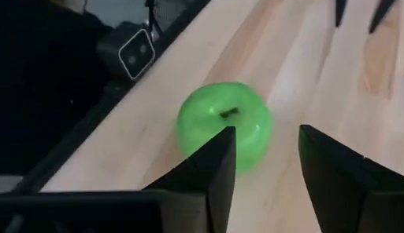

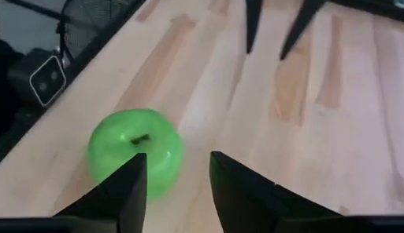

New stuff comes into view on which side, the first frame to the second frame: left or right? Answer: right
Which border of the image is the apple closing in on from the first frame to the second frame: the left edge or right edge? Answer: left edge
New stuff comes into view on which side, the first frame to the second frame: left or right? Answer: right
